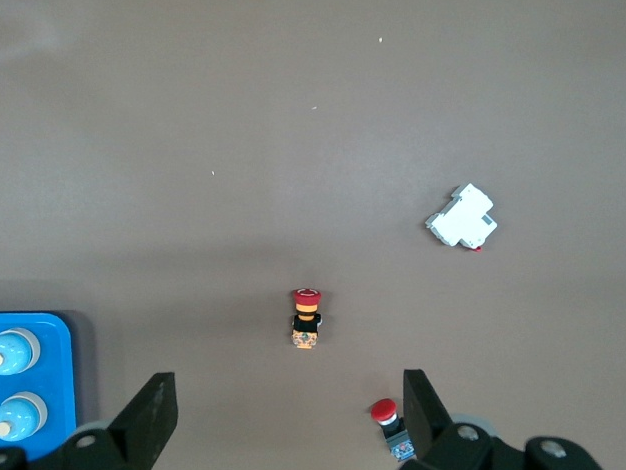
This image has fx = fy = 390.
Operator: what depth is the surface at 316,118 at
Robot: about 531 mm
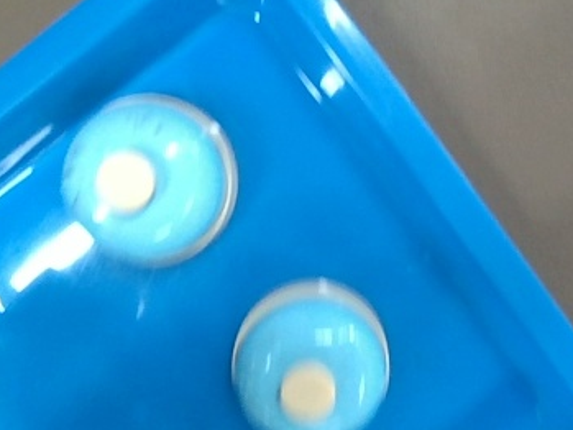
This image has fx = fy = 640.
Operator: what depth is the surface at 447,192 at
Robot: about 225 mm
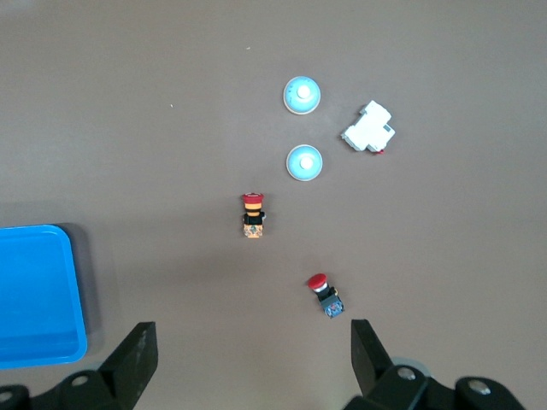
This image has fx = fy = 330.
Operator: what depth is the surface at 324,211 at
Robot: about 611 mm
